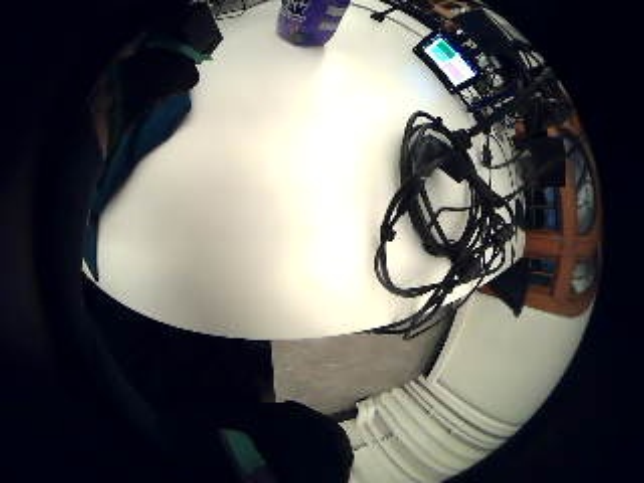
Q: Estimate the true distance between pixel <284, 226> and pixel <371, 178>. Measure in cm. Tell me briefly.
A: Straight line: 7.7 cm.
Q: Please tell me the depth of pixel <304, 139> as seen from the camera. Measure in cm. Tell me briefly.
A: Maybe 10.2 cm.
Q: Farther one, pixel <234, 159> or pixel <371, 178>? Answer in a sentence.
A: Pixel <371, 178> is more distant.
Q: I'm trying to tell which is farther from the camera, pixel <455, 232> or pixel <270, 327>. Answer in a sentence.
A: Pixel <455, 232> is deeper.
Q: Quick check: how far is pixel <274, 208> from pixel <304, 139>? Measure in cm. Tell me briefly.
A: Straight line: 5.6 cm.
Q: Tell me the distance between pixel <455, 232> and pixel <270, 327>. Measure in cm. Tell me briefly.
A: Estimated: 22.1 cm.
Q: Please verify whether the lens is less than 7.1 cm from pixel <274, 208>.
A: no
